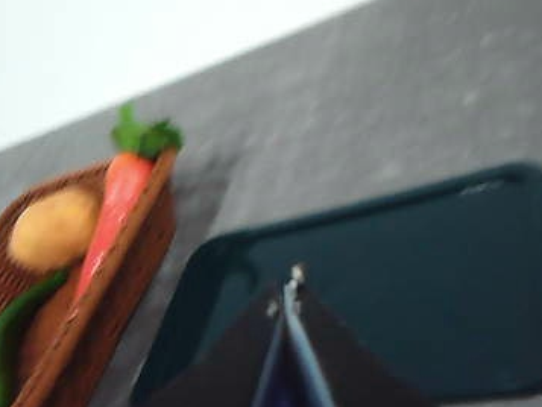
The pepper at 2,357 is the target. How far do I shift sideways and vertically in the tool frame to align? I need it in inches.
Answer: It's 8.0 inches left and 9.2 inches down.
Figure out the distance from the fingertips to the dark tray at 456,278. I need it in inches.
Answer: Roughly 10.8 inches.
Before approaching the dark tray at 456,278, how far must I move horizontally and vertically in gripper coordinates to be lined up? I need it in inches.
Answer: Shift 3.7 inches right and 4.8 inches down.
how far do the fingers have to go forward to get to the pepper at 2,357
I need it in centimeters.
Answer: About 30.6 centimeters, forward only.
